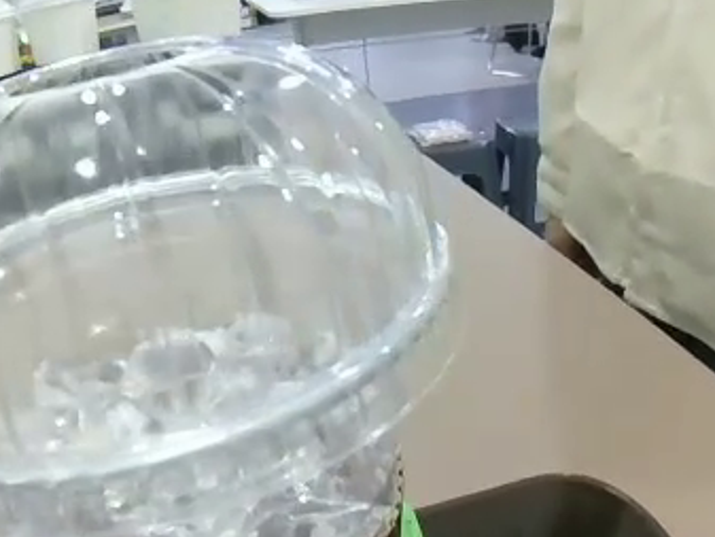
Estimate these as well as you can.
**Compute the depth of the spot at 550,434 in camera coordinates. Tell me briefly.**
The spot at 550,434 sits about 303 millimetres away.

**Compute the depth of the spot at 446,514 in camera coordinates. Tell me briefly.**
The spot at 446,514 sits about 230 millimetres away.

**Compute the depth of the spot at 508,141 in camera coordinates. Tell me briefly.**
The spot at 508,141 sits about 2350 millimetres away.

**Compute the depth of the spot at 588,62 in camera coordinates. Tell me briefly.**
The spot at 588,62 sits about 549 millimetres away.

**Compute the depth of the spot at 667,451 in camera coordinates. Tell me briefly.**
The spot at 667,451 sits about 286 millimetres away.

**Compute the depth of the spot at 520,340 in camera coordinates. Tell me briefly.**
The spot at 520,340 sits about 371 millimetres away.

